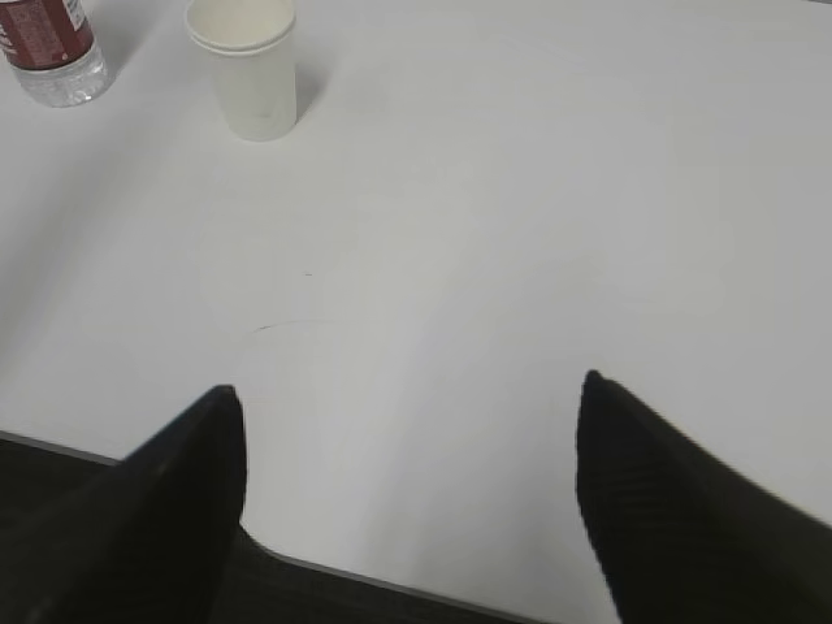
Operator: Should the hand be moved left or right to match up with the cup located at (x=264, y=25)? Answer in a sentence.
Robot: With respect to the fingers, the cup located at (x=264, y=25) is located on the left.
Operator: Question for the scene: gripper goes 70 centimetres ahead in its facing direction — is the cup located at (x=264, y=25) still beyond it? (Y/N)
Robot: N.
